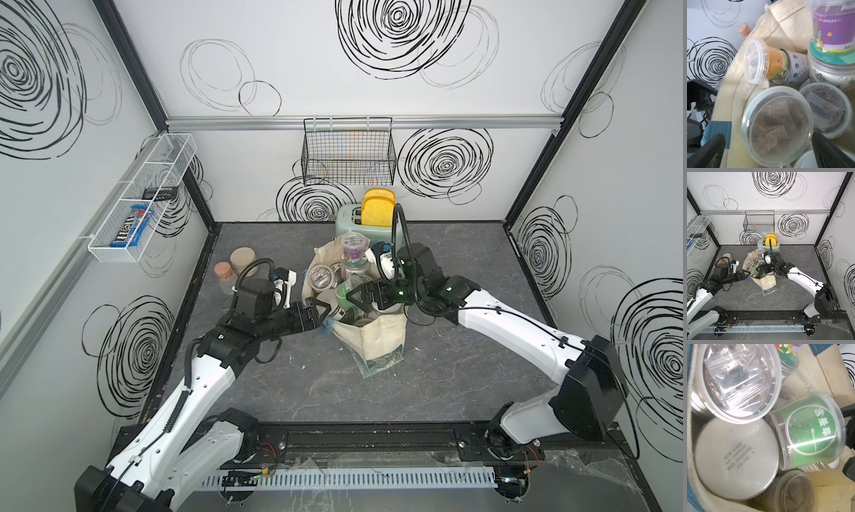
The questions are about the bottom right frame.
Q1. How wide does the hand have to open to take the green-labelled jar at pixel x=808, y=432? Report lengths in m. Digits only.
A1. 0.07

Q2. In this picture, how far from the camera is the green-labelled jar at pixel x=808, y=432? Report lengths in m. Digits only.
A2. 0.15

